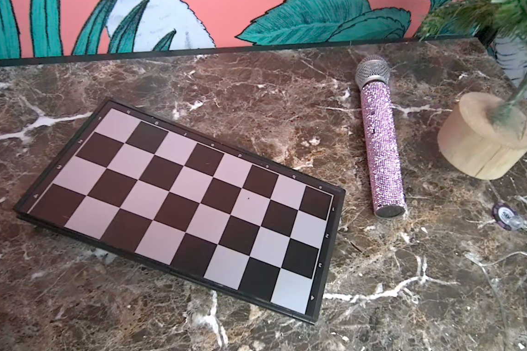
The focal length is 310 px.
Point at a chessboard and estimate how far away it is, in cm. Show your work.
Pixel: (150, 190)
Edges: (57, 155), (330, 258)
Span in the image = sqrt((330 - 57)^2 + (258 - 155)^2) = 292 px
Actual span: about 27.9 cm
Distance = focal length * actual span / span in the image = 310 * 27.9 / 292 = 29.6 cm
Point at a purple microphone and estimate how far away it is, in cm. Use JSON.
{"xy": [373, 72], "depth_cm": 44.3}
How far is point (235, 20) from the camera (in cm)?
46.4
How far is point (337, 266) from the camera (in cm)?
34.2
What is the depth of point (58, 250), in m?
0.285
